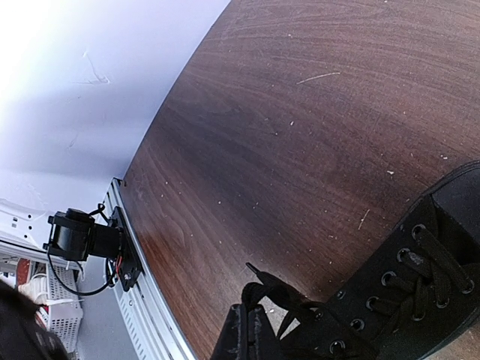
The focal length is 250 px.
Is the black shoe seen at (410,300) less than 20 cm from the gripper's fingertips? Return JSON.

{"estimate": true}

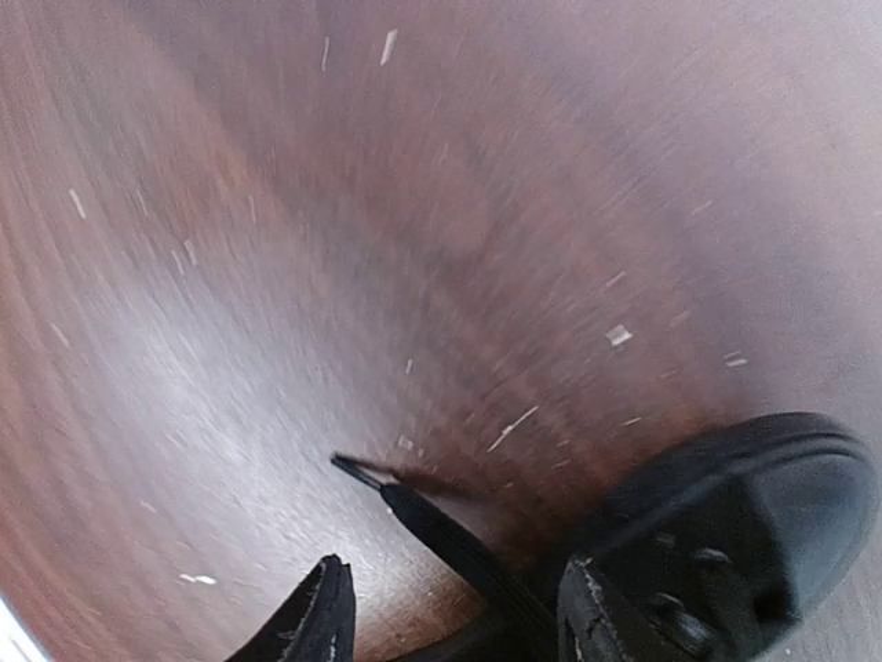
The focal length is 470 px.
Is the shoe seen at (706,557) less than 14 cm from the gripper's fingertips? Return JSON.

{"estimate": true}

